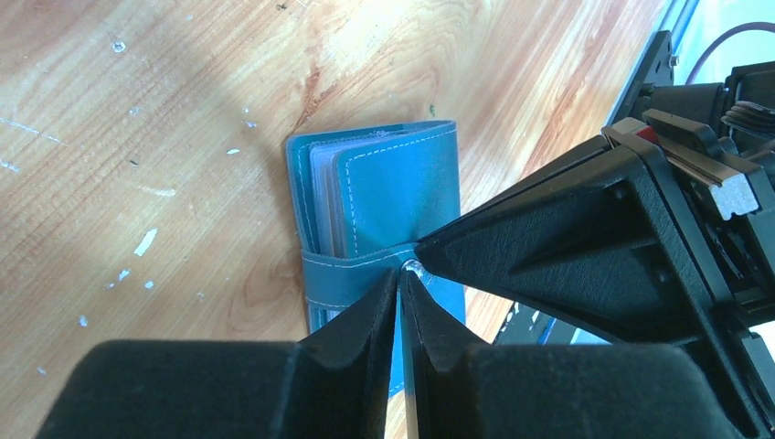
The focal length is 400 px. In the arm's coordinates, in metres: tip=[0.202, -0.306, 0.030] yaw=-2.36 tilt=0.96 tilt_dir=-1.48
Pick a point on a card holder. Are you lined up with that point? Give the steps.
Card holder: pixel (375, 180)
Where the gripper would land if it went straight down: (347, 256)
Error right in the picture ≈ -0.006 m (measured parallel to the ground, though from here the point appears right of the landing spot)
Error up in the picture ≈ 0.034 m
Picture right, in the arm's axes = (cos(yaw), sin(yaw)) = (cos(-2.36), sin(-2.36)) = (-0.710, -0.704)
Picture up, in the arm's axes = (-sin(yaw), cos(yaw)) = (0.704, -0.710)
Move = error right * picture right + error up * picture up = -0.006 * (-0.710, -0.704) + 0.034 * (0.704, -0.710) = (0.028, -0.020) m
New position = tip + move = (0.202, -0.306) + (0.028, -0.020) = (0.230, -0.326) m
Length of the move = sqrt(0.028^2 + (-0.020)^2) = 0.034 m
Lined up (within 0.02 m)? 0.034 >= 0.02, so no
